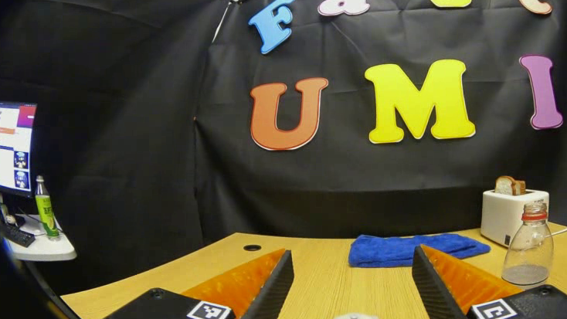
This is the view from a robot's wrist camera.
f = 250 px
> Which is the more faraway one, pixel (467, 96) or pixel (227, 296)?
Pixel (467, 96).
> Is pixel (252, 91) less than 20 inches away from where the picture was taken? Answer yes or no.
No.
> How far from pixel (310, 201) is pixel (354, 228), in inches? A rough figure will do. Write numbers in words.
Seven inches.
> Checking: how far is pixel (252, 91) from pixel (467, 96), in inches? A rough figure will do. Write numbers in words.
Thirty-two inches.
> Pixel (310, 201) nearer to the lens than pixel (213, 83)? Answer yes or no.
Yes.
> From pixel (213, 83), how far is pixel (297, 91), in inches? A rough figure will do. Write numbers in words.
Sixteen inches.
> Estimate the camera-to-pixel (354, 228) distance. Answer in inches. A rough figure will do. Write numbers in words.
Twenty-nine inches.
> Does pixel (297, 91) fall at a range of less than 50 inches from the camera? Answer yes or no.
Yes.
